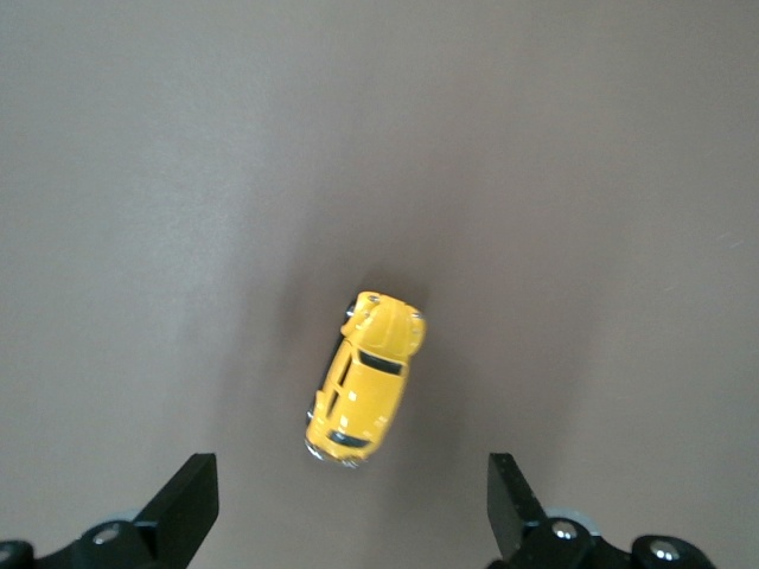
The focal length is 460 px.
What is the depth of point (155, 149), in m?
0.257
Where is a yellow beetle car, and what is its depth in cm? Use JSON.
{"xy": [349, 417], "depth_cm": 26.8}
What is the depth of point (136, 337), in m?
0.265
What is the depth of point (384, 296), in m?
0.282
